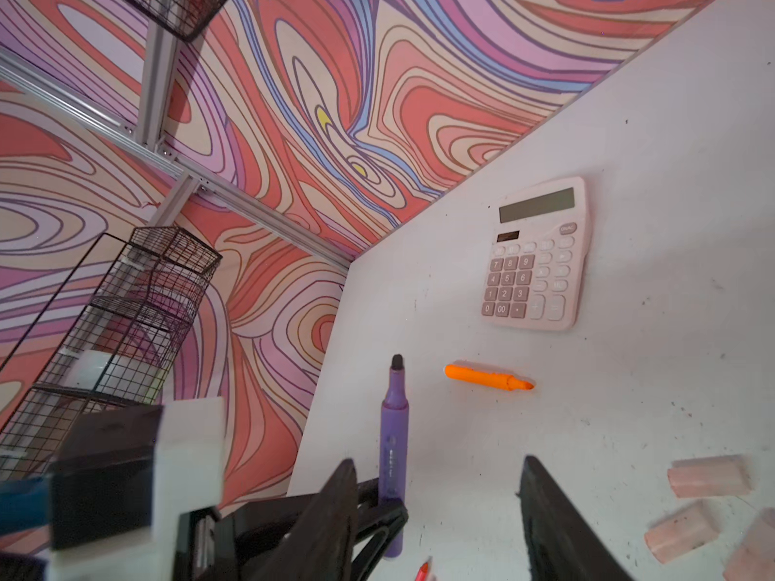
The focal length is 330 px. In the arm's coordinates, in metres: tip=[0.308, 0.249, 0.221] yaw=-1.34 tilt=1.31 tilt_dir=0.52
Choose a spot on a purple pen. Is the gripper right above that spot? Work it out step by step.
Purple pen: pixel (395, 427)
Where the gripper would land: (669, 533)
Offset right in the image ≈ -0.063 m
Offset up in the image ≈ 0.037 m
Image right, in the arm's axes = (cos(yaw), sin(yaw)) = (cos(-1.34), sin(-1.34)) = (0.229, -0.973)
Image up, in the arm's axes = (-sin(yaw), cos(yaw)) = (0.973, 0.229)
Move = offset right × image right + offset up × image up = -0.063 × (0.229, -0.973) + 0.037 × (0.973, 0.229) = (0.022, 0.070) m
Target = tip + move = (0.308, 0.249) + (0.022, 0.070) = (0.330, 0.319) m
Length of the move = √(0.022² + 0.070²) = 0.073 m
Lined up (within 0.02 m)? 0.073 ≥ 0.02, so no
